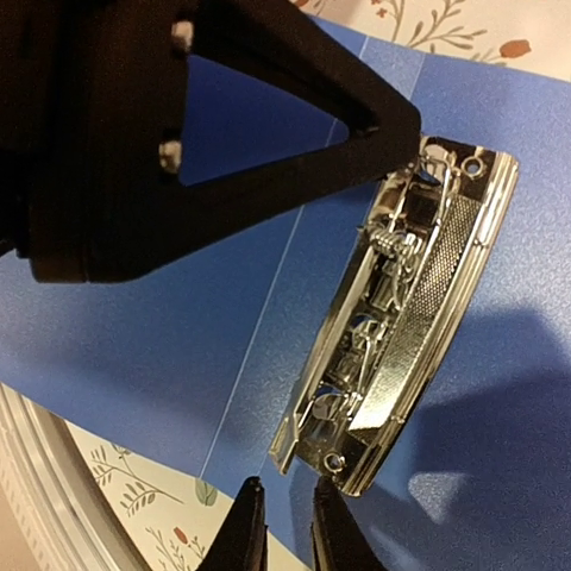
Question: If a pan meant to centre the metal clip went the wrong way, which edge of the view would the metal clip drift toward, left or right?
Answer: right

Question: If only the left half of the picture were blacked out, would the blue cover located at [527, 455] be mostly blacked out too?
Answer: no

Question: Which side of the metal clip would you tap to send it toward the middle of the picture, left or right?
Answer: right

